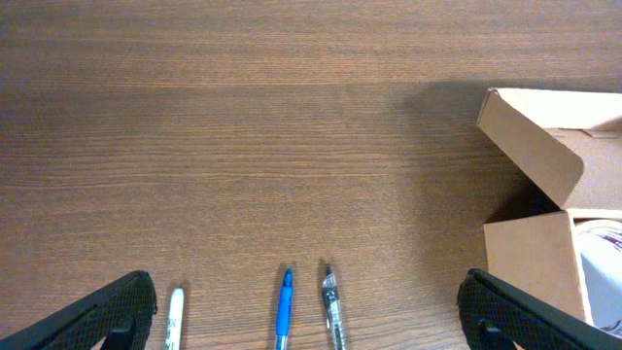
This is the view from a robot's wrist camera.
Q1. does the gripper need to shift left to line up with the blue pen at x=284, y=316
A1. yes

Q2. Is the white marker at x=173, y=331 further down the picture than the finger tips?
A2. yes

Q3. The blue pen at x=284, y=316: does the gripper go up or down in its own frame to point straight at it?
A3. down

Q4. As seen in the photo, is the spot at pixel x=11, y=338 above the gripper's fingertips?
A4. no

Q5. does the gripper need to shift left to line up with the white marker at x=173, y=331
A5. yes

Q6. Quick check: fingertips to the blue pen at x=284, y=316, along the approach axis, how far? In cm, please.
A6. roughly 12.5 cm

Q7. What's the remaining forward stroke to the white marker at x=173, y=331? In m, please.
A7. roughly 0.114 m

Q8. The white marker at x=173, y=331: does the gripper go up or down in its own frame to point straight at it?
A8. down

